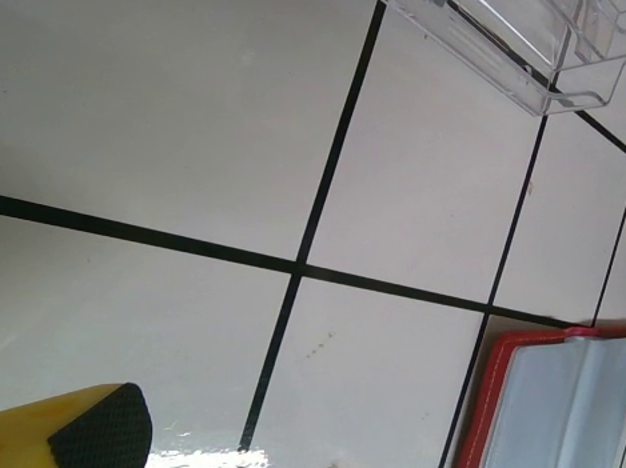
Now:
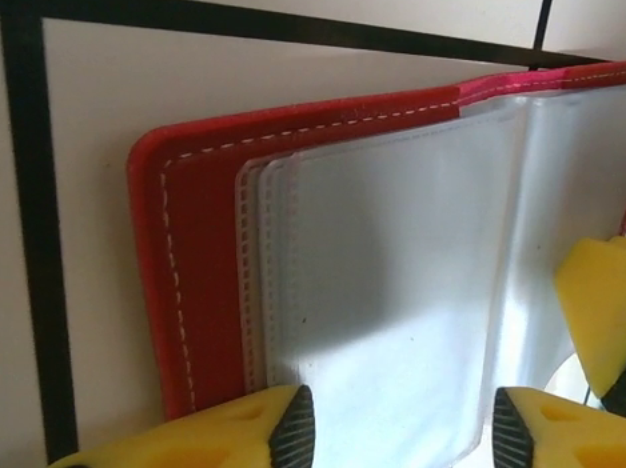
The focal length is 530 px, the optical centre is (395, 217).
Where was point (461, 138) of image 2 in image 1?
[569, 358]
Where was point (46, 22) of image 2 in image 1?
[491, 313]
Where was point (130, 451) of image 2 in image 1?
on the gripper
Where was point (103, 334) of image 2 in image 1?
[469, 403]
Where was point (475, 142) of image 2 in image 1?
[573, 360]
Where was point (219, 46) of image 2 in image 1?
[515, 320]
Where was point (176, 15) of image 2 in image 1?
[510, 312]
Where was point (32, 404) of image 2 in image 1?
[451, 421]
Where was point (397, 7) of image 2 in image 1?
[554, 310]
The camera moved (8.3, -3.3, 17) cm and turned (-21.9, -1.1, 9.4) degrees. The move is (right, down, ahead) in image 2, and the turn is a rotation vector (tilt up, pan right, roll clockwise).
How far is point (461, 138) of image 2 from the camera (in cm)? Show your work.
Match in image 1: (569, 358)
Lens distortion: small
Corrected for the turn = (569, 358) rotated by (21.9, 1.1, -9.4) degrees = (581, 122)
Shift in x = 581 - 461 = 120 px
Pixels from centre = 581 - 395 = 186 px
Depth = (focal length * move right - pixels from centre * move ahead) / shift = (530 * 8.3 - 186 * 17) / 120 = (4399 - 3162) / 120 = 1237 / 120 = 10.3 cm
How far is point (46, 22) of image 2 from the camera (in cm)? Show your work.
Match in image 1: (491, 313)
Lens distortion: small
Corrected for the turn = (491, 313) rotated by (21.9, 1.1, -9.4) degrees = (500, 90)
Shift in x = 500 - 46 = 454 px
Pixels from centre = 500 - 395 = 105 px
Depth = (focal length * move right - pixels from centre * move ahead) / shift = (530 * 8.3 - 105 * 17) / 454 = (4399 - 1785) / 454 = 2614 / 454 = 5.8 cm
